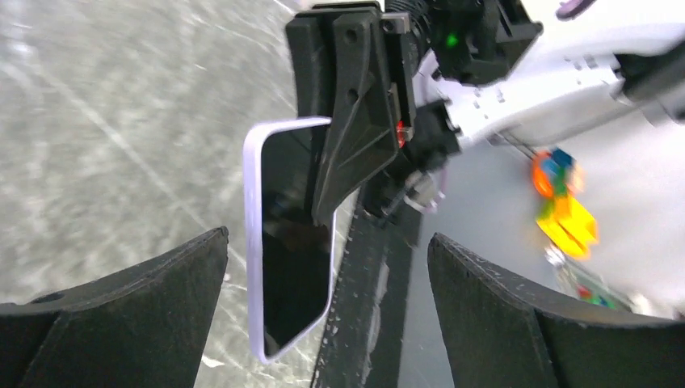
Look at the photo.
proximity winner pixel (330, 50) vs the lavender phone case at (253, 242) = the lavender phone case at (253, 242)
measured depth of pixel (261, 256) = 18.9cm
est. distance pixel (660, 290) to the lavender phone case at (253, 242) = 226.1cm
depth of pixel (276, 69) = 55.6cm
